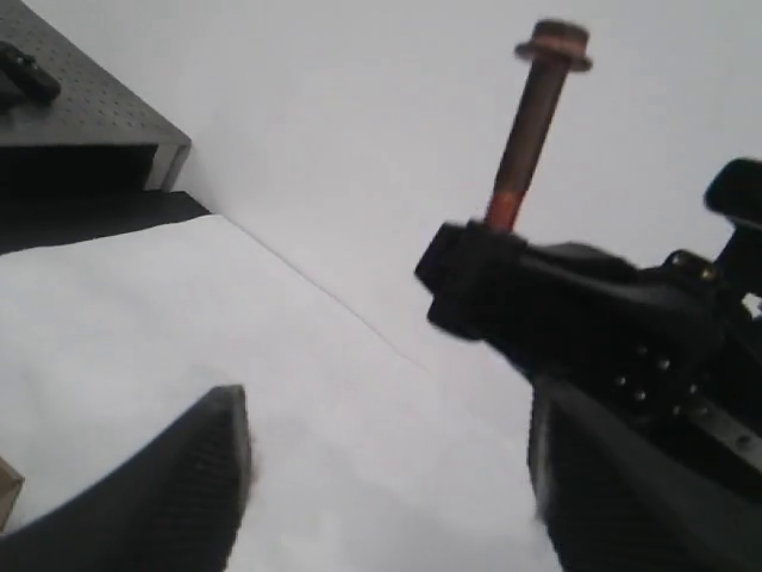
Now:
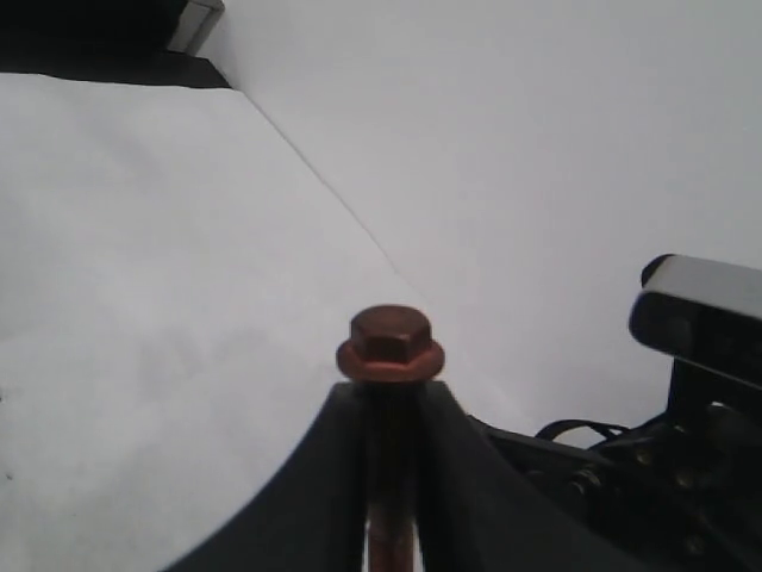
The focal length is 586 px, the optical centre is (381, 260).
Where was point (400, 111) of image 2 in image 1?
[371, 205]
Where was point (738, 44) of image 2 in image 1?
[657, 96]
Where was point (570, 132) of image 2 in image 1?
[529, 197]
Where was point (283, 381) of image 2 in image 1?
[315, 489]
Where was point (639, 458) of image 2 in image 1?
moved
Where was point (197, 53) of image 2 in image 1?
[172, 187]
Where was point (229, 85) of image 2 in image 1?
[208, 211]
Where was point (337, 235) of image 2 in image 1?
[335, 329]
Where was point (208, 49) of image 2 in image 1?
[183, 182]
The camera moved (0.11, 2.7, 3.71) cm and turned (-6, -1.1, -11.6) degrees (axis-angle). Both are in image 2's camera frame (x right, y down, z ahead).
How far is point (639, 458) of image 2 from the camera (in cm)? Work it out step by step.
Match in image 1: it moved, so can't triangulate
Depth ~ 17.7 cm
